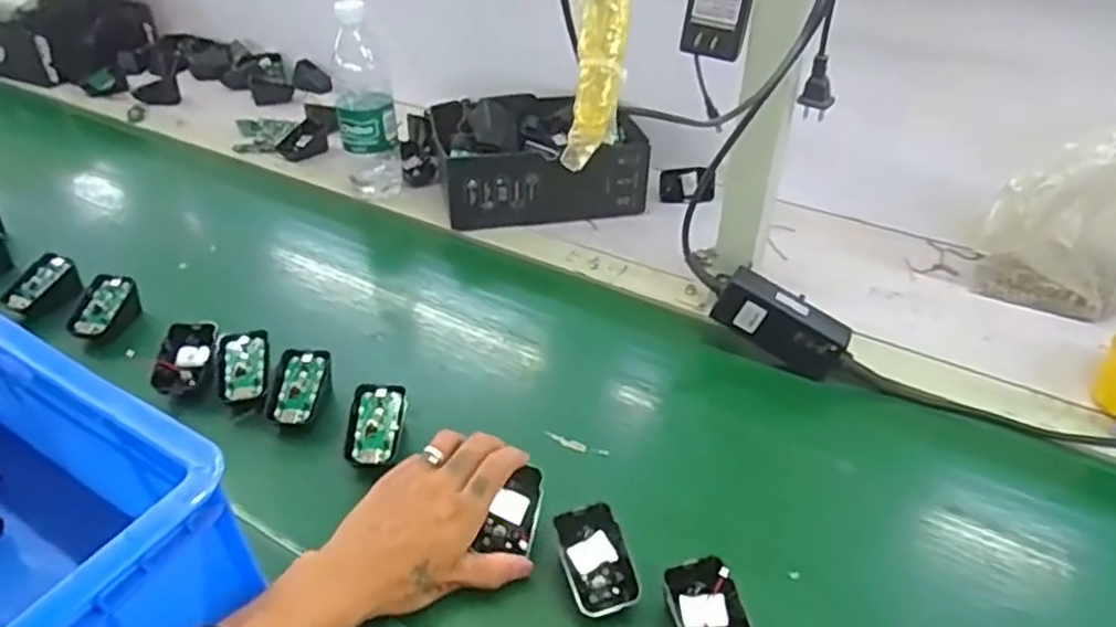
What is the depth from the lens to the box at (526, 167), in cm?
90.6
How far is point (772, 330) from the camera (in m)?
0.632
